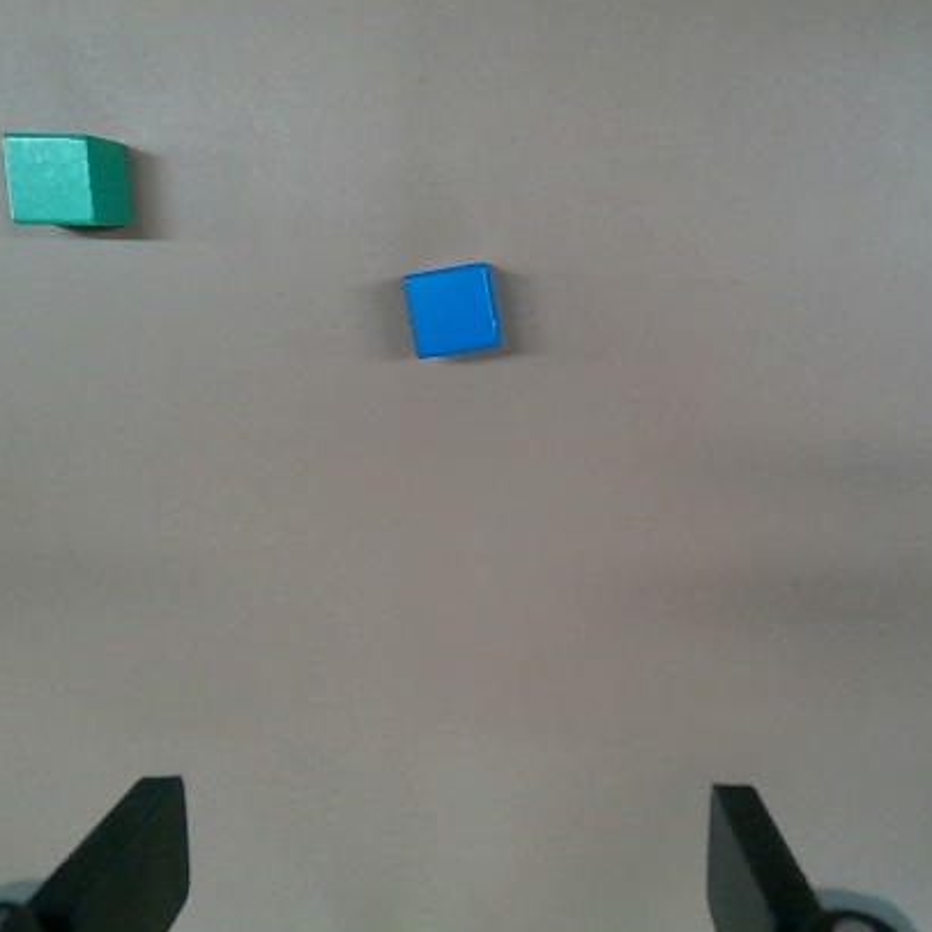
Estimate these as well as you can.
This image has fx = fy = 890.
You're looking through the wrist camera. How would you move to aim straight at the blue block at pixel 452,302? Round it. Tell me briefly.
Just 1 in to the left and 5 in up.
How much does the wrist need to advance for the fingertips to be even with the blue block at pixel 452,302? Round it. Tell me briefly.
Around 15 in forward.
